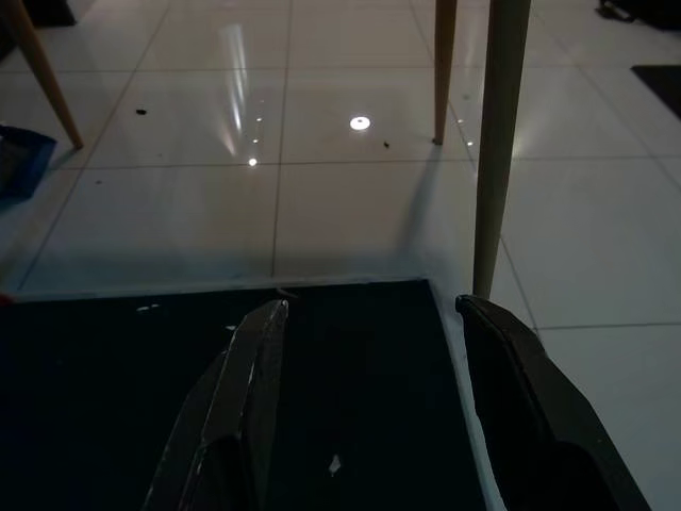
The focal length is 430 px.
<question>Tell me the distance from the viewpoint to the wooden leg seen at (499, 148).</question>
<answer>Its depth is about 64.3 cm.</answer>
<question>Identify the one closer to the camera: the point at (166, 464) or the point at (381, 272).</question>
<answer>That's the point at (166, 464).</answer>
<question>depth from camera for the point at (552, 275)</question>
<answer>Around 101.6 cm.</answer>
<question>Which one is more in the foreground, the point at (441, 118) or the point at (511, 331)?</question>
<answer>I'd say the point at (511, 331).</answer>
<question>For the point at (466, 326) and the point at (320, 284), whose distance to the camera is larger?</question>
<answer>The point at (320, 284), by depth.</answer>
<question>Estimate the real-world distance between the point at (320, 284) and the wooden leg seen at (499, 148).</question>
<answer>Best guess: 50.6 cm.</answer>
